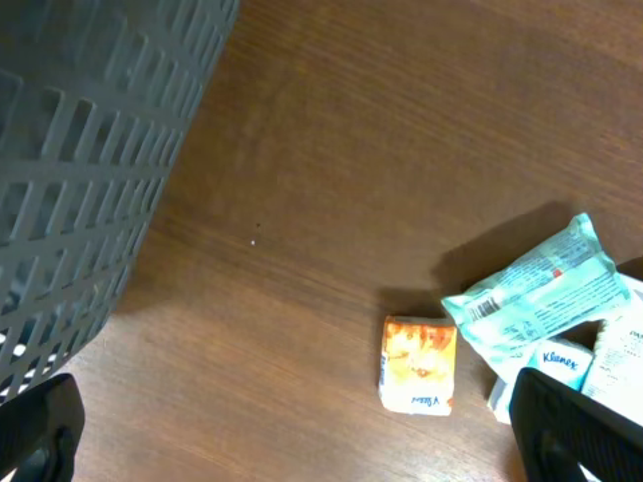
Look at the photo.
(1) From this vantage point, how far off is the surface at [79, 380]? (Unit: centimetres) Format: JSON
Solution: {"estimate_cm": 39.3}
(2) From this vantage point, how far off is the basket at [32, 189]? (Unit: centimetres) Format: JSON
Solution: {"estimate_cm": 17.1}
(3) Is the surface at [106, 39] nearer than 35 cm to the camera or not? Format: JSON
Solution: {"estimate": true}
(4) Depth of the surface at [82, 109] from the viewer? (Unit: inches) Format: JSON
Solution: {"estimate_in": 7.3}
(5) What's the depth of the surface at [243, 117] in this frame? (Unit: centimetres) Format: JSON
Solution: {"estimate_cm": 36.2}
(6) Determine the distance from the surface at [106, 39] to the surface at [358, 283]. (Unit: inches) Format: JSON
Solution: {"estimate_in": 10.1}
